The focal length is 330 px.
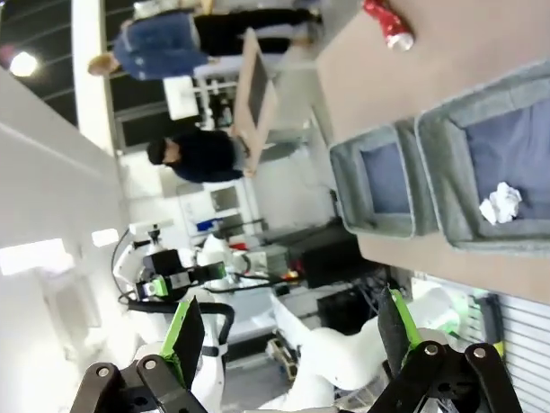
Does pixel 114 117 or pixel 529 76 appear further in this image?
pixel 114 117

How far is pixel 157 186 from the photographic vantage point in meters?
6.025

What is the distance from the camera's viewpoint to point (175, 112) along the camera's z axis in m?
5.059

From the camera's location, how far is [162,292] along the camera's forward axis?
454 mm

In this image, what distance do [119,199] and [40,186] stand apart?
315.3 cm

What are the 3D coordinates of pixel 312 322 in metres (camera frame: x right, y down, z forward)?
(0.355, 1.092, 2.979)

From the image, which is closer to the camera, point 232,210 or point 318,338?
point 318,338

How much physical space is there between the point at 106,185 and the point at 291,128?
3.115 meters

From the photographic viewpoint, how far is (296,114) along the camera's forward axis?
3.517 m

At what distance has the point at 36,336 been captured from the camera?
1.699m

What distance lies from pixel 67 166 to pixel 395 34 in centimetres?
376.3

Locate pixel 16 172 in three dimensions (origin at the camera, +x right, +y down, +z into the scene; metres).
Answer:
(-2.019, -0.287, 2.011)

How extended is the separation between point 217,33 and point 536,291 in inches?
102.87

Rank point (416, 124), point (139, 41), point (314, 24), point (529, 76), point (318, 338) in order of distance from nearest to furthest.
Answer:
point (529, 76), point (416, 124), point (318, 338), point (139, 41), point (314, 24)

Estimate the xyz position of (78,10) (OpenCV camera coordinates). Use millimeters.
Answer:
(-4199, -4279, 5305)

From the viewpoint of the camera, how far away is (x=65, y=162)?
3.160 meters

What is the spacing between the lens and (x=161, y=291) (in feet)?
1.478

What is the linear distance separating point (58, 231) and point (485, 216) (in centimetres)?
321.2

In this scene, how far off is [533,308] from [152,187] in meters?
6.219

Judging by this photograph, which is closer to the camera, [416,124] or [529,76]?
[529,76]

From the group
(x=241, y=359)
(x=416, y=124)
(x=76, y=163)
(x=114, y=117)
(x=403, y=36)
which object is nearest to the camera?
(x=416, y=124)

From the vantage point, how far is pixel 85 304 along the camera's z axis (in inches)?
108.68

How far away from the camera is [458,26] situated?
16.20 inches
